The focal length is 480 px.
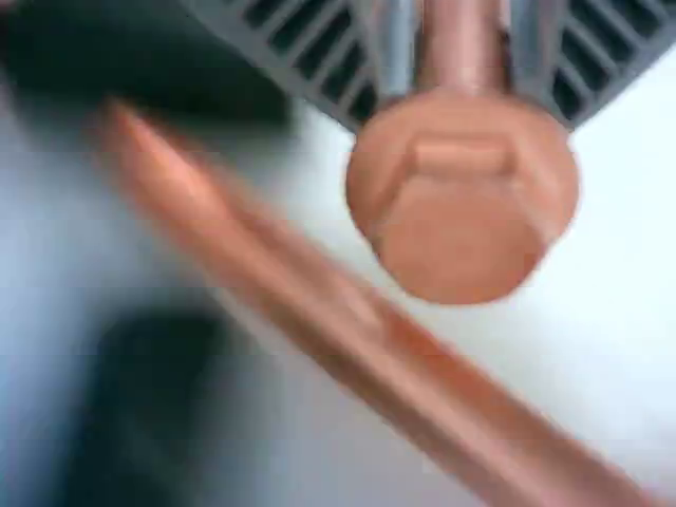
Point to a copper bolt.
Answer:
(462, 202)

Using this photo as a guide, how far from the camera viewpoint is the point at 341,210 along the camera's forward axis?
5.75 inches

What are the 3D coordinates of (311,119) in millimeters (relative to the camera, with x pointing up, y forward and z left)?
(36, 130, 7)

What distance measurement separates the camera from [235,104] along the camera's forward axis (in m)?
0.13

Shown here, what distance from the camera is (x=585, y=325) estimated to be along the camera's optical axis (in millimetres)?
148

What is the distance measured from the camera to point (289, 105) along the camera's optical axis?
12.9 centimetres

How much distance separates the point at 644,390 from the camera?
0.511ft

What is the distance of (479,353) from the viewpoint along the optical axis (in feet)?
0.53

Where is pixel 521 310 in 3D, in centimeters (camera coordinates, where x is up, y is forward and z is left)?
(-1.8, 15.0, -5.8)

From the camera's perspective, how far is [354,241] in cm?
15.0

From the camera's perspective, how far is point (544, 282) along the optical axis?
144mm
